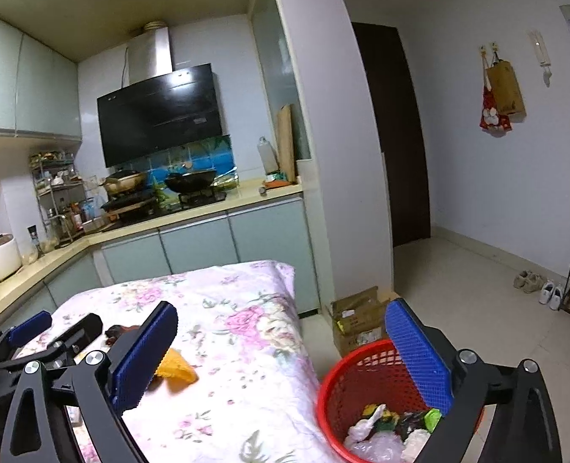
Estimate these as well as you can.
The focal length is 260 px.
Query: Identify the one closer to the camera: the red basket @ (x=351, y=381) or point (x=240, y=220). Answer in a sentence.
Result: Of the two, the red basket @ (x=351, y=381) and point (x=240, y=220), the one nearest the camera is the red basket @ (x=351, y=381).
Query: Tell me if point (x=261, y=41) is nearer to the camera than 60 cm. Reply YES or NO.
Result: NO
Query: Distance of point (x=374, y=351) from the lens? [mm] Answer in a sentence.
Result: In this image, the depth of point (x=374, y=351) is roughly 323 mm.
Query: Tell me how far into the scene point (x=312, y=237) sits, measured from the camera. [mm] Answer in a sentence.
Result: Looking through the camera, point (x=312, y=237) is about 1307 mm away.
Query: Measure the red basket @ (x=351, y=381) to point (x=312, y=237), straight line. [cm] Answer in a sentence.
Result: The red basket @ (x=351, y=381) and point (x=312, y=237) are 101.0 cm apart.
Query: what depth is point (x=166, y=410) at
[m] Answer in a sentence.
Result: Along the camera's viewing axis, point (x=166, y=410) is 0.243 m out.
